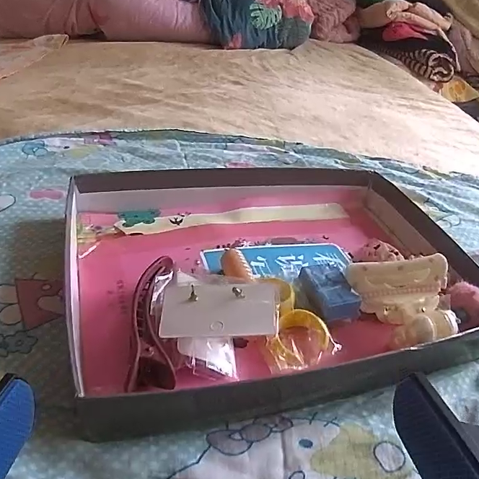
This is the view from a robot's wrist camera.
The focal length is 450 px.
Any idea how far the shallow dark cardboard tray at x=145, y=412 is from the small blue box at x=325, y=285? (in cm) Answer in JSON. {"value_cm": 15.1}
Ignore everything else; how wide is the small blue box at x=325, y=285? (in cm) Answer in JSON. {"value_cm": 3.1}
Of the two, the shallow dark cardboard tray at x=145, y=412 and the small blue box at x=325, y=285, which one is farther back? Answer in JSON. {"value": "small blue box"}
